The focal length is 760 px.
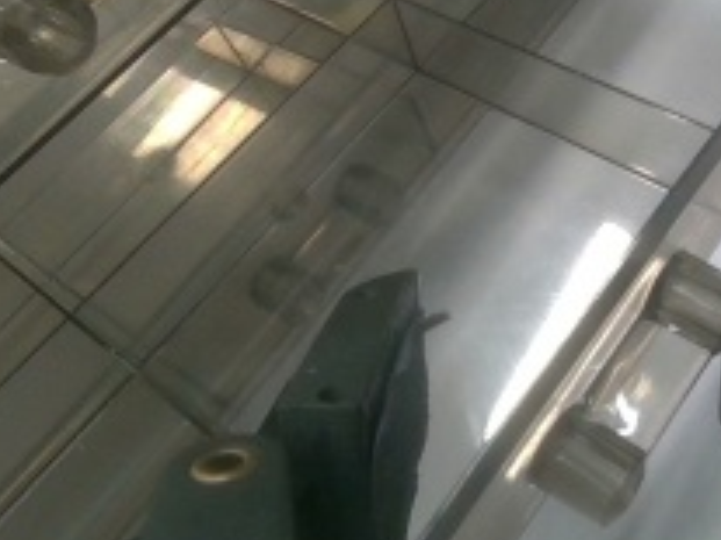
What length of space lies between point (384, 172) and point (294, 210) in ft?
0.079

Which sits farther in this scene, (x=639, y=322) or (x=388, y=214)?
(x=388, y=214)

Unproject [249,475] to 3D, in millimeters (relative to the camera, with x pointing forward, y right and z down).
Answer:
(65, -9, 17)

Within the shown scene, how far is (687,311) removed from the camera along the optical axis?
0.077 m

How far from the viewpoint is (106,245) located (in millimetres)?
123

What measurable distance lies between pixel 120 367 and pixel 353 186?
2.15 inches

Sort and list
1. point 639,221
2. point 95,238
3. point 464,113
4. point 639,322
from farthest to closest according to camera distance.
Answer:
1. point 464,113
2. point 639,221
3. point 95,238
4. point 639,322

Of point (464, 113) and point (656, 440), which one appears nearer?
point (656, 440)

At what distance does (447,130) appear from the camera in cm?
17.1

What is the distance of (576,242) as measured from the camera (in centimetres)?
15.3

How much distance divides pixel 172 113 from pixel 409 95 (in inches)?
2.09

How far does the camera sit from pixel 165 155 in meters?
0.124

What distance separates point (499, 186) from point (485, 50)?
0.101 feet

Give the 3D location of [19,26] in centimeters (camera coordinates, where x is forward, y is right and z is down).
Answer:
(9.5, -3.8, -2.8)

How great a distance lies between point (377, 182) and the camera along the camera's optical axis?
0.529 ft

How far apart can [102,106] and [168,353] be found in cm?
4.7

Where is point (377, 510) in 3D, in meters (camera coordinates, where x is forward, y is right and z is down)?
(0.073, 0.002, 0.023)

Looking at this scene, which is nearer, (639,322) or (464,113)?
(639,322)

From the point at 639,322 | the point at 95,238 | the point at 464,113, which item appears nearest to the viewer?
the point at 639,322

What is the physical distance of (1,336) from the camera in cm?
11.8

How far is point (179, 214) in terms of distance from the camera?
13.0 cm

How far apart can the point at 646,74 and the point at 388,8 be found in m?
0.067

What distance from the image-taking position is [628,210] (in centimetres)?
15.2
